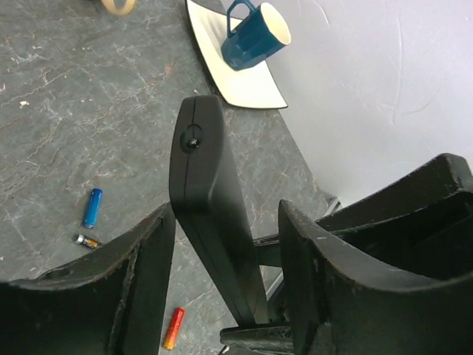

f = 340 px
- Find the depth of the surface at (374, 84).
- 66 centimeters
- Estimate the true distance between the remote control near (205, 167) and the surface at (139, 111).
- 39 centimeters
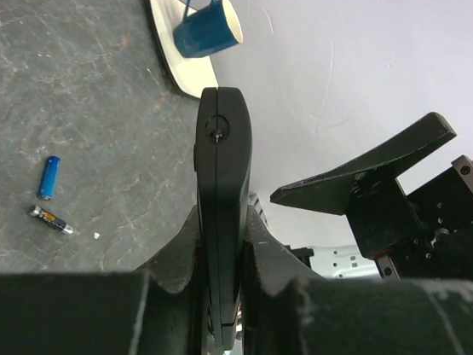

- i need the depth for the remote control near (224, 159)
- 8 centimeters
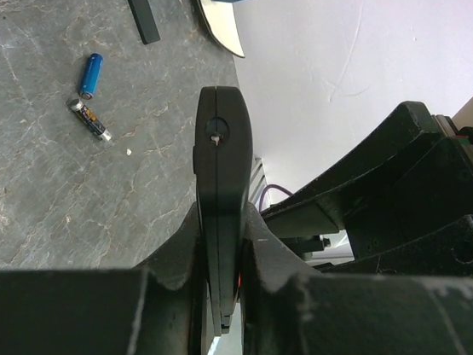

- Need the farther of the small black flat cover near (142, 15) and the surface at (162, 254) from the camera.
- the small black flat cover near (142, 15)
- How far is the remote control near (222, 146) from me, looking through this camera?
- 8 centimeters
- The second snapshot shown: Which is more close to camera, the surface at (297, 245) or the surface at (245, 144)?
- the surface at (245, 144)
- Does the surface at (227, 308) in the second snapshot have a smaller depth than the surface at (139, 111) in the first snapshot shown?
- yes
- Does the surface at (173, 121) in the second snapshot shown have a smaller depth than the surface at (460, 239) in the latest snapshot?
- no
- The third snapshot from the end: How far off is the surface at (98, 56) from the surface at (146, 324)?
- 41 centimeters
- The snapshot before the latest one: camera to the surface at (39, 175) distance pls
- 30 centimeters
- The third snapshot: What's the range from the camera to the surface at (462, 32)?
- 64 centimeters
